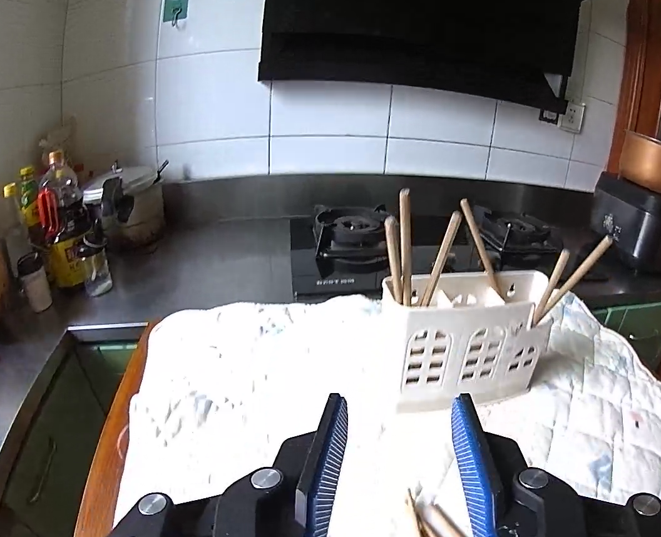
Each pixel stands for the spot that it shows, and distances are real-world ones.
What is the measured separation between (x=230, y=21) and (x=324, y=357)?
91.2cm

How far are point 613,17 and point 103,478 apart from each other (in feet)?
5.79

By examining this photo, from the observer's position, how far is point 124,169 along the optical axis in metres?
0.87

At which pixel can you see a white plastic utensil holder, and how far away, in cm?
(471, 341), 36.0 cm

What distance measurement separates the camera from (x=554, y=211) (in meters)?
1.17

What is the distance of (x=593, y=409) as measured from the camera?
380 mm

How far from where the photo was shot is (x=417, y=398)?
391mm

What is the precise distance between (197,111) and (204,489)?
3.114 ft

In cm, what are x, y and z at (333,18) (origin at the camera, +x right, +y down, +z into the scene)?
(-2.0, -62.2, 81.7)

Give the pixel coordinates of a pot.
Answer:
(133,203)

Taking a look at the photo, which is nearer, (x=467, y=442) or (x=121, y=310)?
(x=467, y=442)

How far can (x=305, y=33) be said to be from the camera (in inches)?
32.75

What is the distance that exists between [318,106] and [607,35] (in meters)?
1.05

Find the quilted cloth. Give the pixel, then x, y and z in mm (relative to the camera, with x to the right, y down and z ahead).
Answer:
(245, 378), at (-109, 134, 460)

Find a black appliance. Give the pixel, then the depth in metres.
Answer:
(640, 228), 0.778 metres

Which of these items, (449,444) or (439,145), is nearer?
(449,444)

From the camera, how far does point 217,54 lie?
905 mm

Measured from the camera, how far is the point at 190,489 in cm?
31.2

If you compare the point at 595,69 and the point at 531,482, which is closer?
the point at 531,482

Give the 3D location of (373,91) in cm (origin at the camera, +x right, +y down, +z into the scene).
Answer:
(10.2, -49.8, 99.7)

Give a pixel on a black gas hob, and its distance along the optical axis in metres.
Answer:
(345, 253), 0.833 metres

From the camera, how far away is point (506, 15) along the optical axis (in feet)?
2.70
